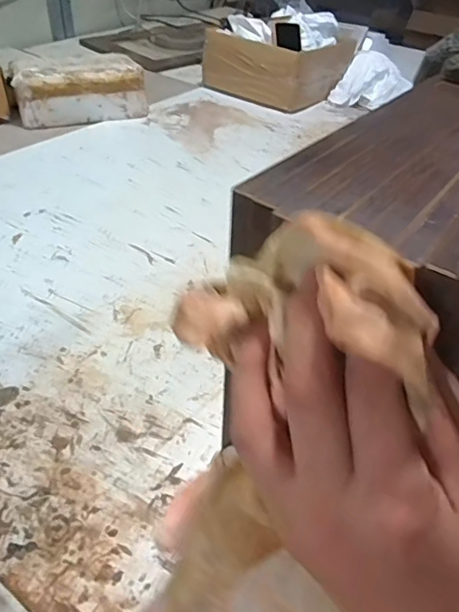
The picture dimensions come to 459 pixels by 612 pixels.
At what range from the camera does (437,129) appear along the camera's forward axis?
268 millimetres

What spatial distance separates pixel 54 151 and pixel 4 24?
73.8 cm

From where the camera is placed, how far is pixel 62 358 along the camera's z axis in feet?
1.658

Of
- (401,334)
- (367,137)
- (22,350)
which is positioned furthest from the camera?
(22,350)

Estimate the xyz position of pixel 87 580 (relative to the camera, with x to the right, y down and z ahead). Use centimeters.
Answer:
(-9.4, 18.2, 35.9)

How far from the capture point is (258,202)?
20.0cm

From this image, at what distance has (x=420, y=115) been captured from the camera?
0.285 m

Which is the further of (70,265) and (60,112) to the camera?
(60,112)

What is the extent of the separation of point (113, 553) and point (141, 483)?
0.053 m

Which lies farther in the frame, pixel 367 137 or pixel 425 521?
pixel 367 137

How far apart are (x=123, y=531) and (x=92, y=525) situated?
0.93 inches

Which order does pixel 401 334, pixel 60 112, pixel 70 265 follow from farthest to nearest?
pixel 60 112, pixel 70 265, pixel 401 334

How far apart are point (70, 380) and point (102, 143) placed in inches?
21.75

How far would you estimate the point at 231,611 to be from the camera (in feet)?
0.993

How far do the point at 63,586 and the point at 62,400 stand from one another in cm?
15.7

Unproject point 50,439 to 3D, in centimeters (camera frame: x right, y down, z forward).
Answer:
(-14.8, 10.8, 44.0)

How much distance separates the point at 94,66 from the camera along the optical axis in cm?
91.7

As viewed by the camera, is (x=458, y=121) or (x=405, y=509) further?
(x=458, y=121)

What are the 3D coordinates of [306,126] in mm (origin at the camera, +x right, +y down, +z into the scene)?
(168, -394, 1014)

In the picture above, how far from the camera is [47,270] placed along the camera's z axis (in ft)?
2.009

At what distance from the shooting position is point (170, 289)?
1.927ft

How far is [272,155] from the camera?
0.906 meters

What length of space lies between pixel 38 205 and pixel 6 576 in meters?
0.503
